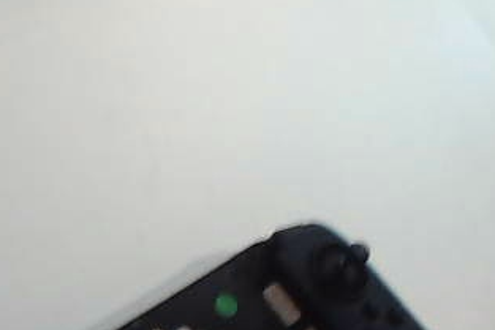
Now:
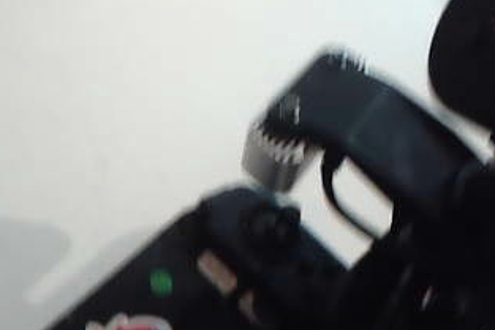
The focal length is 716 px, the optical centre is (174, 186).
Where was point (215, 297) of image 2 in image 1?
[277, 327]
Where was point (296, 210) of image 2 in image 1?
[364, 249]
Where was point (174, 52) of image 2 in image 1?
[248, 74]
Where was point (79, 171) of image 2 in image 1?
[149, 180]
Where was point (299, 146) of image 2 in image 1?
moved
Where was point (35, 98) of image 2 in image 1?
[113, 105]
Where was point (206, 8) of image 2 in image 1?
[282, 34]
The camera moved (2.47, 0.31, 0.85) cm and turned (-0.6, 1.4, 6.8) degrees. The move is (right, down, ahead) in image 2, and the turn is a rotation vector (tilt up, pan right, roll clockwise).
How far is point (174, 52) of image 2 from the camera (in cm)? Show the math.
Match in image 1: (248, 74)
Lens distortion: small
Without the rotation = (248, 74) rotated by (0.6, -1.4, -6.8) degrees = (216, 60)
Disparity in x = 216 − 174 = 42 px
Pixels from centre = 216 − 174 = 42 px
Depth = (focal length × move right − pixels from centre × move ahead) / disparity = (716 × 2.47 − 42 × 0.85) / 42 = (1768.52 − 35.7) / 42 = 1732.82 / 42 = 41.3 cm
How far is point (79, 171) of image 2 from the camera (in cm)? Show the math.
Match in image 1: (149, 180)
Lens distortion: small
Without the rotation = (149, 180) rotated by (0.6, -1.4, -6.8) degrees = (131, 177)
Disparity in x = 131 − 79 = 52 px
Pixels from centre = 131 − 174 = -43 px
Depth = (focal length × move right − pixels from centre × move ahead) / disparity = (716 × 2.47 − (-43) × 0.85) / 52 = (1768.52 − (-36.55)) / 52 = 1805.07 / 52 = 34.7 cm
